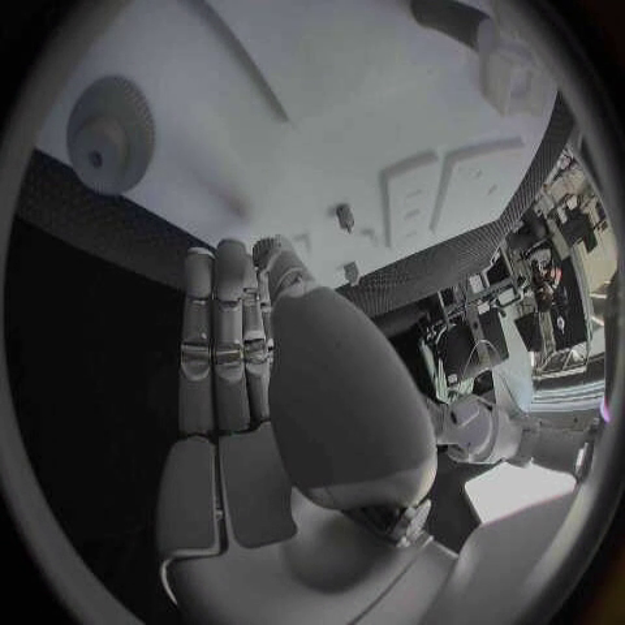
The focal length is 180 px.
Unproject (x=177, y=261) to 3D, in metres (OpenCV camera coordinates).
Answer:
(-0.141, -0.044, 0.156)

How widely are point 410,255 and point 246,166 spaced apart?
273mm

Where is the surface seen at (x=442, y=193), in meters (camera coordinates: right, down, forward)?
(0.140, -0.099, 0.134)

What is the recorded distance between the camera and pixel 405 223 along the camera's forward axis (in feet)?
0.56

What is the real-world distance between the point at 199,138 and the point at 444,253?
0.39 metres

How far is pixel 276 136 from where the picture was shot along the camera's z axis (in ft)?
0.28

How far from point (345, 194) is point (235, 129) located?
0.10 m

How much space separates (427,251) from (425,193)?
0.16 metres

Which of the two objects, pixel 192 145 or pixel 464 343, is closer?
pixel 192 145

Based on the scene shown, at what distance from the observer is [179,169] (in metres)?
0.08

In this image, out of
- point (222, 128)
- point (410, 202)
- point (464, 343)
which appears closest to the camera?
point (222, 128)

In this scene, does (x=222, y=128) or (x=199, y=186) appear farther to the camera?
(x=199, y=186)

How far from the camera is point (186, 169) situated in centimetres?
8.3

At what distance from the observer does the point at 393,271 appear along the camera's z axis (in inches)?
12.10

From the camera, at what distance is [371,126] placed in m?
0.09

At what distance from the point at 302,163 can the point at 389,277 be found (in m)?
0.29

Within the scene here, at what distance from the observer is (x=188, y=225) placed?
12.2 cm

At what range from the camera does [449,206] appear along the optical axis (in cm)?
15.4

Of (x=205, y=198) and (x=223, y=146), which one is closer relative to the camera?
(x=223, y=146)

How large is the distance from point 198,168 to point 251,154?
0.119ft

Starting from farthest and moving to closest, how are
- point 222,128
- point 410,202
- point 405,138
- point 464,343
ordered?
point 464,343 → point 410,202 → point 405,138 → point 222,128

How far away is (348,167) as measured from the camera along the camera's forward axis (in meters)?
0.11

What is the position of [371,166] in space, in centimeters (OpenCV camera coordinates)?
(5.0, -9.1, 11.3)
